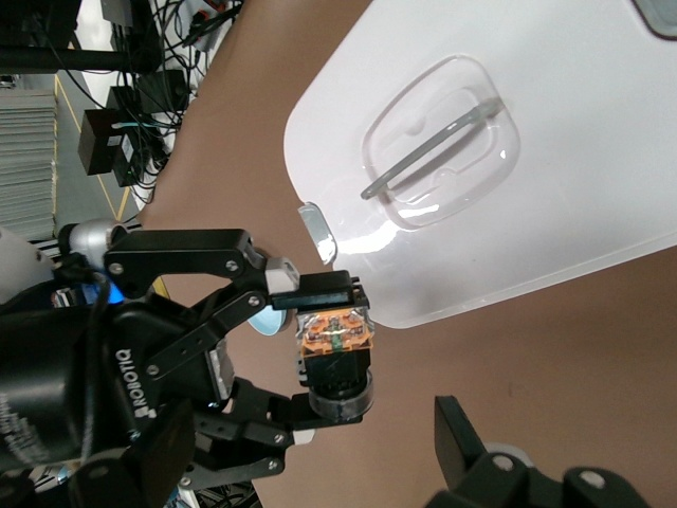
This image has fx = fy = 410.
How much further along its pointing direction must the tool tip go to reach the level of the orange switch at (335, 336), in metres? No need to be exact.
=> 0.04 metres
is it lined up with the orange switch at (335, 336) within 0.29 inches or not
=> no
